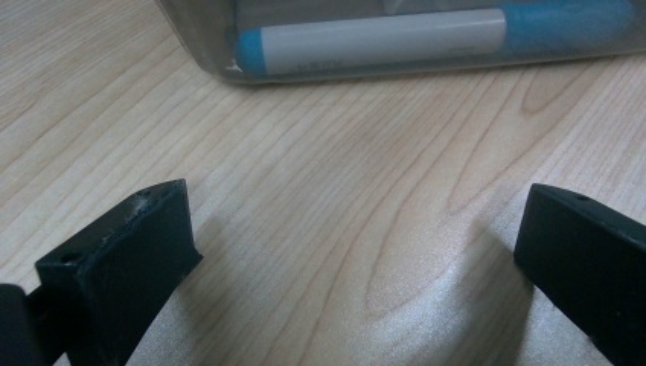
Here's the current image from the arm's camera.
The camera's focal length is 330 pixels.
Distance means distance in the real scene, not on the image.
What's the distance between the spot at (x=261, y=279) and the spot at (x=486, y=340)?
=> They're about 2.5 in apart.
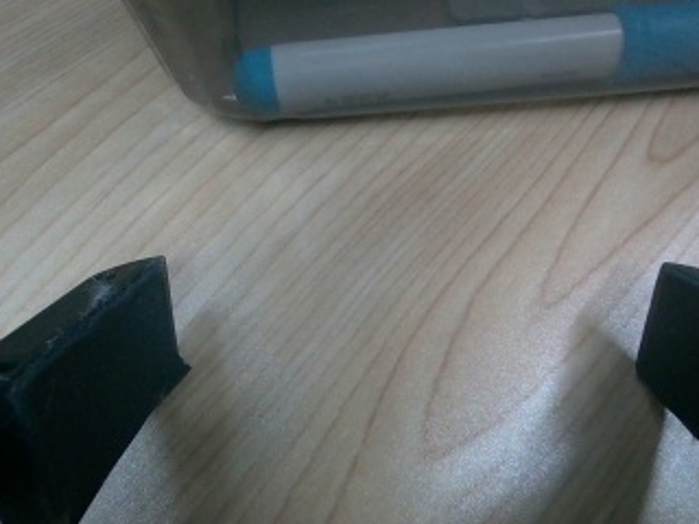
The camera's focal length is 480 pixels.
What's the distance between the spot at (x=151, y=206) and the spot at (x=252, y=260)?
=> They're about 1.1 in apart.
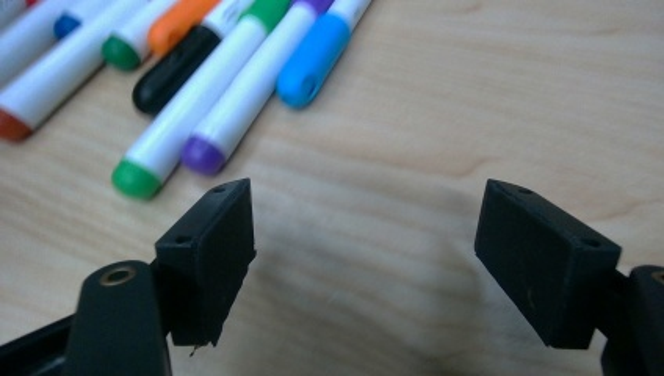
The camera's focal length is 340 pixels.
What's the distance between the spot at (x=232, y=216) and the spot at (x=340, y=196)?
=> They're about 2.0 in apart.
